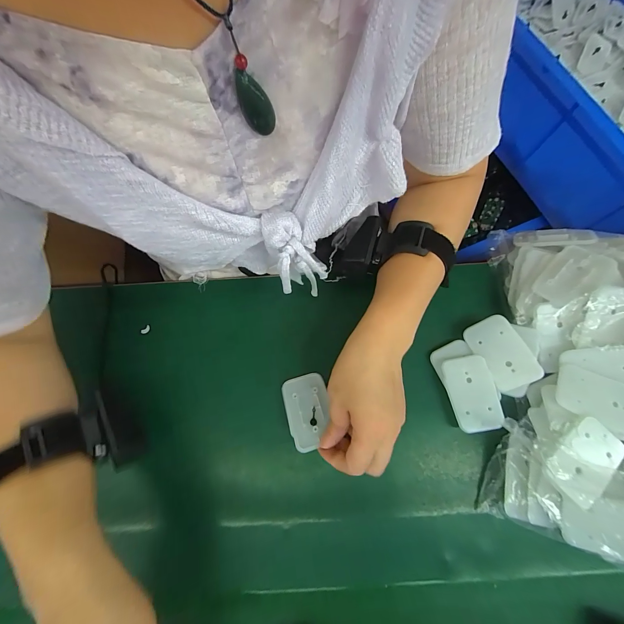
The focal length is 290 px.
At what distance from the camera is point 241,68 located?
141 millimetres

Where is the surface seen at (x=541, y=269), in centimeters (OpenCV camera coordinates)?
(23.3, -4.3, 29.0)

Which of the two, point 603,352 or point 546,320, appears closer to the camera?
point 603,352

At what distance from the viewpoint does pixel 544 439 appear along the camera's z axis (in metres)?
0.239

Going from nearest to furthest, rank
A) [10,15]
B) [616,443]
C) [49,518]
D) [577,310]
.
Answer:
1. [10,15]
2. [49,518]
3. [616,443]
4. [577,310]

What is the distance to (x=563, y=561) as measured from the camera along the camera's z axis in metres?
0.236

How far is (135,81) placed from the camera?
0.455 ft

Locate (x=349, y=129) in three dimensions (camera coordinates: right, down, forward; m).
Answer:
(0.021, -0.104, 0.163)

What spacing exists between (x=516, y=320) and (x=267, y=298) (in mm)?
263

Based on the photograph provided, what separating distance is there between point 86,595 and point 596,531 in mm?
354

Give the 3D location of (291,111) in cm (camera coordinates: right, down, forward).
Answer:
(-1.2, -11.6, 16.5)

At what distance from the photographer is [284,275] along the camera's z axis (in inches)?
8.80

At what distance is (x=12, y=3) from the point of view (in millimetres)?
111

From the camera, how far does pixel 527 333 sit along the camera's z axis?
0.277m

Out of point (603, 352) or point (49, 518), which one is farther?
point (603, 352)

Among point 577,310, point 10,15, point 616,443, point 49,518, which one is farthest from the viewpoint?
point 577,310

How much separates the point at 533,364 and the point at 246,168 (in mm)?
296

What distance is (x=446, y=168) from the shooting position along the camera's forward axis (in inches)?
9.85

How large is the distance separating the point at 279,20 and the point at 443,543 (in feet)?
1.269

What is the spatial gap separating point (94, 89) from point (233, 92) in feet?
0.209

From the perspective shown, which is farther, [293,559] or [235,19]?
[293,559]

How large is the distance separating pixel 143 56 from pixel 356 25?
0.331ft

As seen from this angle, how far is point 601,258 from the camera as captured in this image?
0.267m
